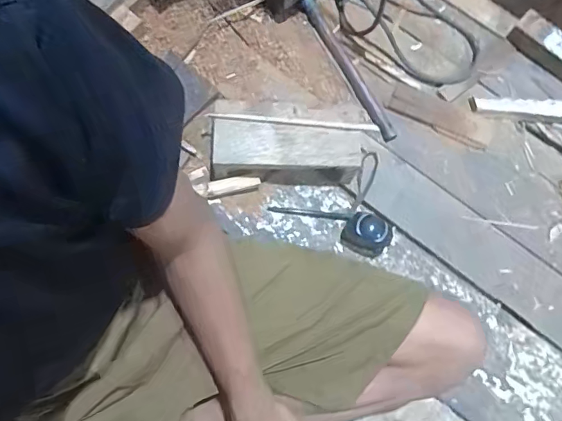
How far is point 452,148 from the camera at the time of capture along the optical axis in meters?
0.80

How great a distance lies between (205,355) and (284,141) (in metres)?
0.35

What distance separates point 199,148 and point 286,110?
0.16m

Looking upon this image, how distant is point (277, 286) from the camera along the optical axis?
1.732 feet

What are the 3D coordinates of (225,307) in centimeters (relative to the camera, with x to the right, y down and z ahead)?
(-5.5, 9.6, 46.3)

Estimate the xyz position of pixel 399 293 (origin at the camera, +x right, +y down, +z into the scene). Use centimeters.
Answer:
(13.4, 9.4, 52.9)

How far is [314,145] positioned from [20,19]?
21.80 inches

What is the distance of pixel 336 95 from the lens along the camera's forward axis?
0.80 metres

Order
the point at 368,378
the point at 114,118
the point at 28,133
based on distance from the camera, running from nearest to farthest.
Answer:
the point at 28,133 < the point at 114,118 < the point at 368,378

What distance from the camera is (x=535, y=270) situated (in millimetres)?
746

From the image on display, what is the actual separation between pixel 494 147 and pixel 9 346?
0.76 metres

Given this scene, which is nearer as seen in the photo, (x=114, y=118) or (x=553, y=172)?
(x=114, y=118)

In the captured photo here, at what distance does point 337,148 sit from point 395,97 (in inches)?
7.28

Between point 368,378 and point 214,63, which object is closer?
point 368,378

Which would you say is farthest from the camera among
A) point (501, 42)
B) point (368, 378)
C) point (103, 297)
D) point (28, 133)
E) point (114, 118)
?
point (501, 42)

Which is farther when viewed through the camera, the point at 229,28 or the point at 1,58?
the point at 229,28

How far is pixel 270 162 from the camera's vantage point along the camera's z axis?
69.6cm

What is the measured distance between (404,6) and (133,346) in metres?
0.76

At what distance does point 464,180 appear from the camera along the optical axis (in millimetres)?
790

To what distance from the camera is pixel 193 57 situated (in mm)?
786

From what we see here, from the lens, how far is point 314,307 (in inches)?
20.83

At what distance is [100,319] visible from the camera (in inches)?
18.54

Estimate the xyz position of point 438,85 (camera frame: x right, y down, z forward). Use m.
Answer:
(0.279, -0.222, 0.830)
